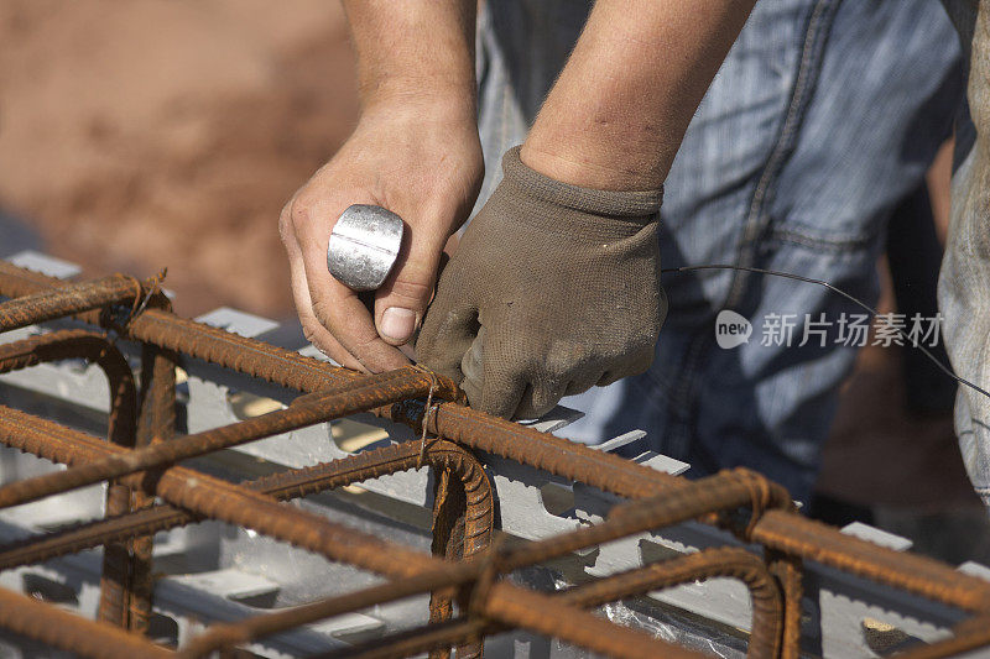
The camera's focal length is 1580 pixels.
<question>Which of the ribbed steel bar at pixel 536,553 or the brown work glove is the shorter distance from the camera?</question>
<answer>The ribbed steel bar</answer>
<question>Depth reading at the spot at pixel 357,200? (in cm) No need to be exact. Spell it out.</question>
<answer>Eighty-two centimetres</answer>
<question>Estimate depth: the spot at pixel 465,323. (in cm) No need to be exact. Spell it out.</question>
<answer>Eighty centimetres</answer>
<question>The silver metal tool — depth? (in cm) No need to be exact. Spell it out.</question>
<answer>Seventy-nine centimetres</answer>
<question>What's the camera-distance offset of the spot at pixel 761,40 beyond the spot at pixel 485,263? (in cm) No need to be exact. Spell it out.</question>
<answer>Twenty-four centimetres</answer>
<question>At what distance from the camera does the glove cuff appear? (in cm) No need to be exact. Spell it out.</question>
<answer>Seventy-seven centimetres</answer>
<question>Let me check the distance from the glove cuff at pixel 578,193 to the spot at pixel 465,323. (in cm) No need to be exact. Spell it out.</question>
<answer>Nine centimetres</answer>
